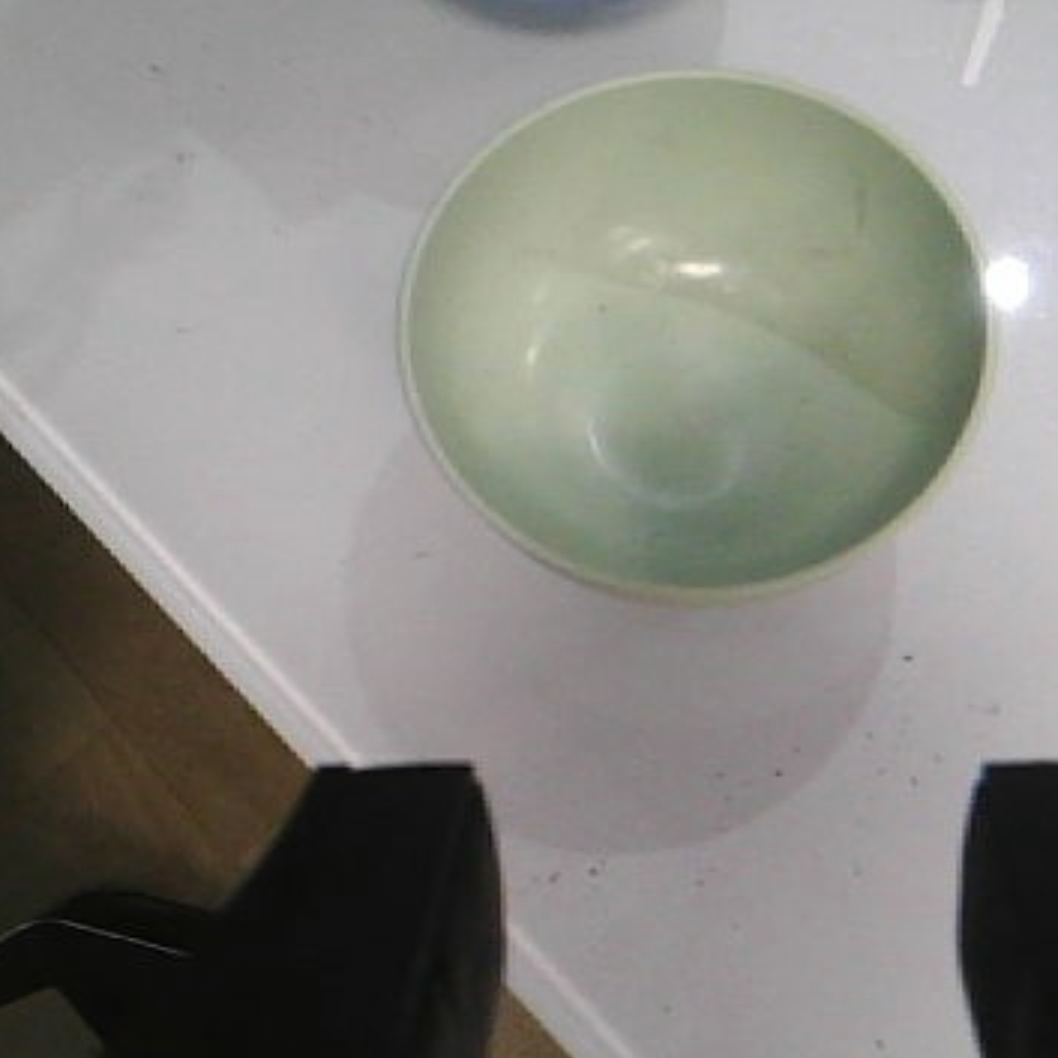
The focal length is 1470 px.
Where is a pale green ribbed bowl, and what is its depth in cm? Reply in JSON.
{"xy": [693, 331], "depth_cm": 37.6}
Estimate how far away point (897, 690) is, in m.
0.36
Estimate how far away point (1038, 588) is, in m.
0.37
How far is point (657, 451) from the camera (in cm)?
36.8
